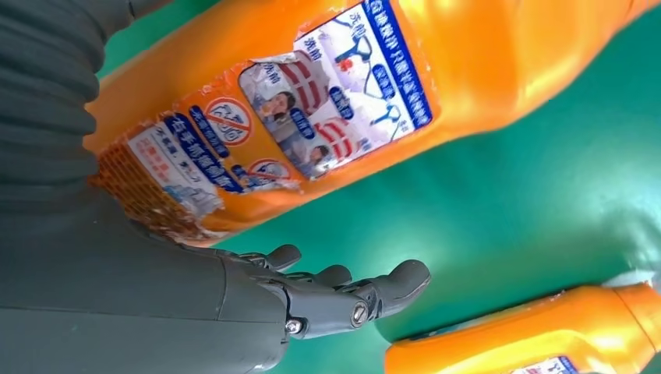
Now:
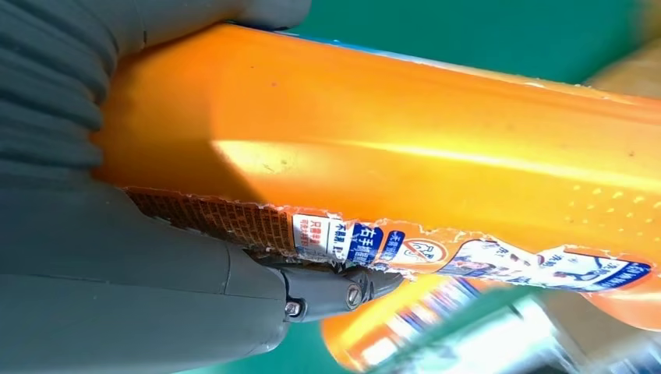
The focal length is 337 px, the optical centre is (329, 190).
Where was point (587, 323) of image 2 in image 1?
out of view
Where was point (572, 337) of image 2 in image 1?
out of view
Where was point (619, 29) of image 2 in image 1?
out of view
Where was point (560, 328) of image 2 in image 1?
out of view
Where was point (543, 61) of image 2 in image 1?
out of view
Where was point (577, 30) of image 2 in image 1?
out of view
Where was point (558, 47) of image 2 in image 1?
out of view
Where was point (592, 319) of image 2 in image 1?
out of view
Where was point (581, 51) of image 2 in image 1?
out of view
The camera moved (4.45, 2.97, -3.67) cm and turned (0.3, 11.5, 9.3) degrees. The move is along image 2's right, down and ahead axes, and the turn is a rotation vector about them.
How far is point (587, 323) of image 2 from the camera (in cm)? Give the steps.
Match in image 1: out of view, so can't triangulate
Depth by eye ≈ 54.3 cm
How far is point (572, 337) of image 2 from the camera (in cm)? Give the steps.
Match in image 1: out of view, so can't triangulate
Depth by eye ≈ 54.5 cm
